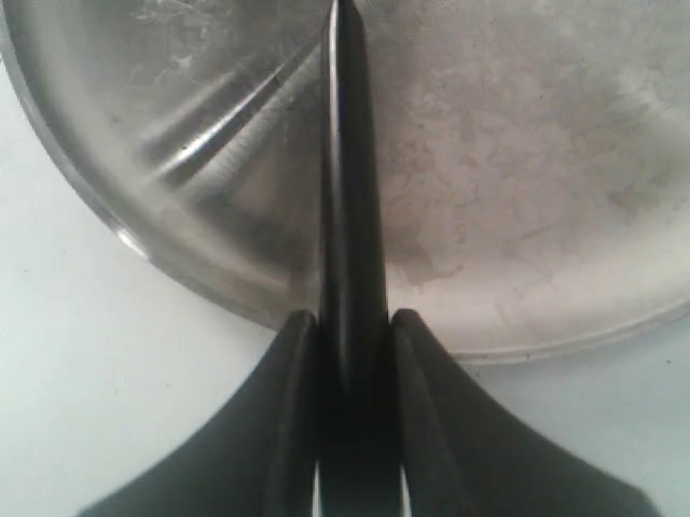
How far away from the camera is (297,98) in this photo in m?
0.161

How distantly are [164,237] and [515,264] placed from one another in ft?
0.344

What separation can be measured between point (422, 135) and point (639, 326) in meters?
0.081

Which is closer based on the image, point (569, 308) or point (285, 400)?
point (285, 400)

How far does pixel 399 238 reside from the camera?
15.8 cm

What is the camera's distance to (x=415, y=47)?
164 mm

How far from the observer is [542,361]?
0.148 m

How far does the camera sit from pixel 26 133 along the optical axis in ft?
0.549

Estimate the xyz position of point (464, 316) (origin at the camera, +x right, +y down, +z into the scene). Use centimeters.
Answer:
(3.4, 2.3, 15.2)

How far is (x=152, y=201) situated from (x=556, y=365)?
12.7 cm

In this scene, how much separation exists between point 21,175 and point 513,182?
0.491ft

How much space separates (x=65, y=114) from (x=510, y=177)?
13.8cm

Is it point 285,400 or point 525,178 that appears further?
point 525,178

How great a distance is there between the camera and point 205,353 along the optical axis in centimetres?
15.4

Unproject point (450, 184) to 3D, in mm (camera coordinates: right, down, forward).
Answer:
(32, -15, 159)

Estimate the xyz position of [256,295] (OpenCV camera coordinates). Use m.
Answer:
(-0.026, 0.018, 0.159)

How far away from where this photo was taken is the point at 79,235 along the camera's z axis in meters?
0.161

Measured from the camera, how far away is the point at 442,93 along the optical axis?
163 millimetres

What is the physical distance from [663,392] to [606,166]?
0.064 metres

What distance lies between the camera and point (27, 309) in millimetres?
157

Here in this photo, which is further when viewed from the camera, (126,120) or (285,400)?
(126,120)
